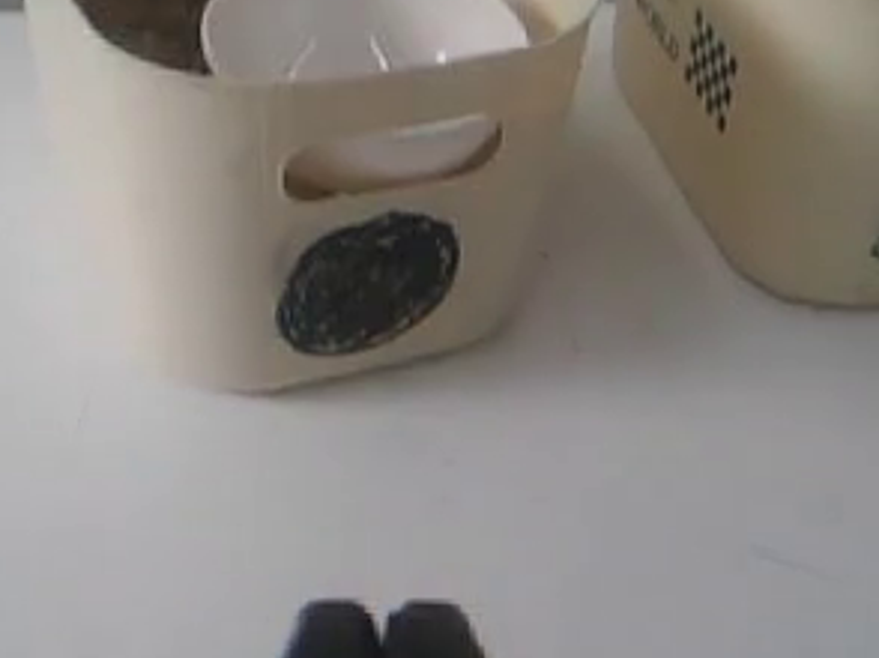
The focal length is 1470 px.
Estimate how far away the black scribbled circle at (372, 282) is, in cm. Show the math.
True size ~ 6.8 cm
Edges: (276, 315), (458, 254)
Size in the image = sqrt((458 - 276)**2 + (315 - 254)**2) = 192 px
Depth = focal length * true size / size in the image = 1470 * 6.8 / 192 = 52.1 cm
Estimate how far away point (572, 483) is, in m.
0.515
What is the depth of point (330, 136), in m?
0.456
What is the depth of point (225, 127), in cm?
44.6
